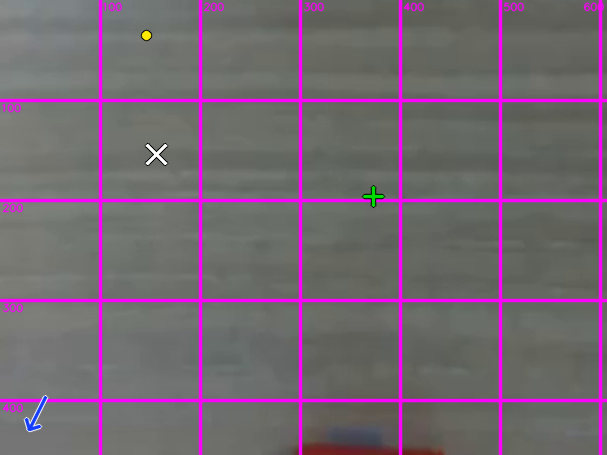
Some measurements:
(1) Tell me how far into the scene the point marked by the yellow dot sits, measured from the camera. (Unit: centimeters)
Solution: 19.1 cm
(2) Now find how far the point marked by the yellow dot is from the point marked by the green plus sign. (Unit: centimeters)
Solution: 4.6 cm
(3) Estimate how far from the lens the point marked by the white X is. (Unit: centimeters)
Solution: 19.5 cm
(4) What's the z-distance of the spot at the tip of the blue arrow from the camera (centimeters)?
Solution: 20.8 cm
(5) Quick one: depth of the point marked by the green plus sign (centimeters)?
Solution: 19.4 cm
